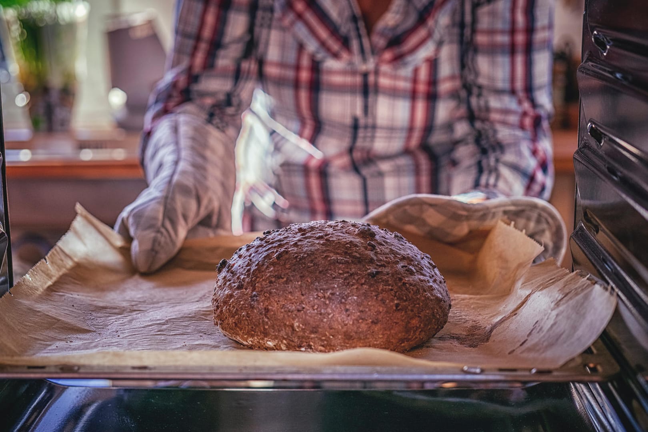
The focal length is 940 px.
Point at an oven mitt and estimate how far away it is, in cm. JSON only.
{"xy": [475, 217], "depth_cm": 86.9}
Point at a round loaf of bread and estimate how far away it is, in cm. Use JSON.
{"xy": [331, 291], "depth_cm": 74.9}
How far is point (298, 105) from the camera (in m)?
1.22
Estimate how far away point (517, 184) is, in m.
1.07
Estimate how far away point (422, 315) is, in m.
0.74
